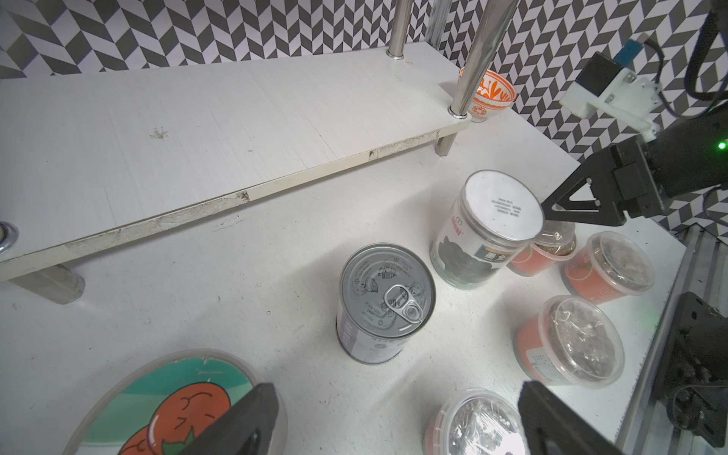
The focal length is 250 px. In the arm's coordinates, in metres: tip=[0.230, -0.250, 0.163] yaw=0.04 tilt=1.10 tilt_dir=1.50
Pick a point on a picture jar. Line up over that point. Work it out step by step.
Picture jar: at (166, 397)
Going straight down, the gripper lands at: (347, 413)
Offset right in the picture ≈ -0.099 m
Offset up in the picture ≈ 0.000 m
Picture right, in the arm's axes = (cos(yaw), sin(yaw)) = (cos(0.04), sin(0.04)) = (0.999, 0.040)
Picture up, in the arm's axes = (-sin(yaw), cos(yaw)) = (-0.040, 0.999)
Move = offset right × picture right + offset up × picture up = -0.099 × (0.999, 0.040) + 0.000 × (-0.040, 0.999) = (-0.099, -0.004) m
Goal = tip + move = (0.230, -0.250) + (-0.099, -0.004) = (0.131, -0.254) m
Distance to move = √((-0.099)² + (-0.004)²) = 0.099 m
Lined up before moving (within 0.02 m)? 0.099 ≥ 0.02, so no
